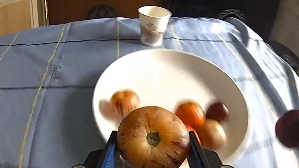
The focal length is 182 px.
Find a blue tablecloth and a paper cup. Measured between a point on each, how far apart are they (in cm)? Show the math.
Blue tablecloth: at (22, 85), depth ≈ 30.0 cm
Paper cup: at (154, 25), depth ≈ 39.3 cm
Difference in the image plane ≈ 30.4 cm
Depth difference = 39.3 - 30.0 = 9.3 cm
Straight-line distance = √(difference in the image plane² + depth difference²) = √(30.4² + 9.3²) = 31.8 cm
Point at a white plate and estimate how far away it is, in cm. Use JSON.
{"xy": [228, 85], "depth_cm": 32.9}
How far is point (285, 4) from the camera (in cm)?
115.4
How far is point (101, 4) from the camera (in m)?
1.085
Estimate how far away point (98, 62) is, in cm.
37.4
